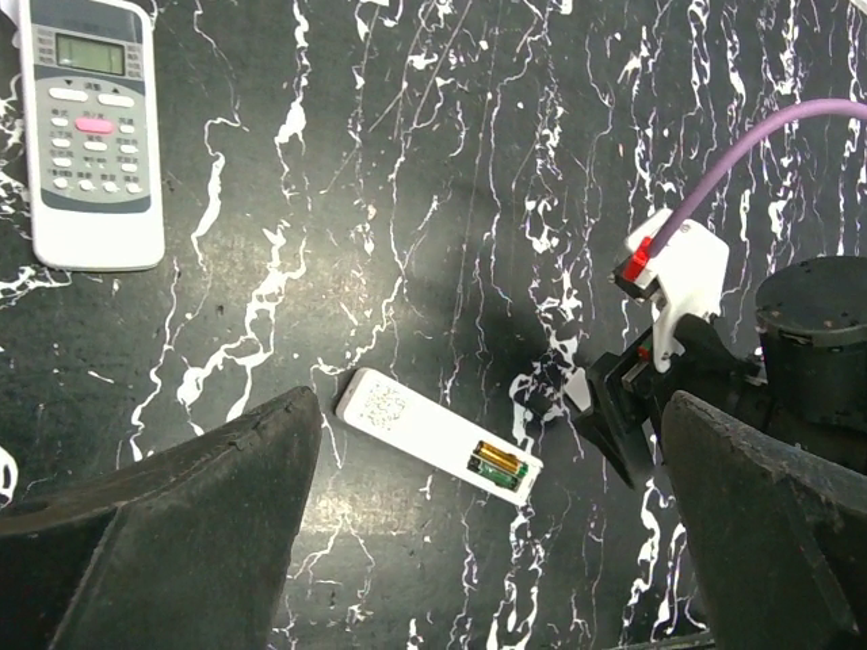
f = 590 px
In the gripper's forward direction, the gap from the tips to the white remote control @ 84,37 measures 20.5 cm.
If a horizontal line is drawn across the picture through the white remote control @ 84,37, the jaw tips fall below it.
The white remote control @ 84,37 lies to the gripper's left.
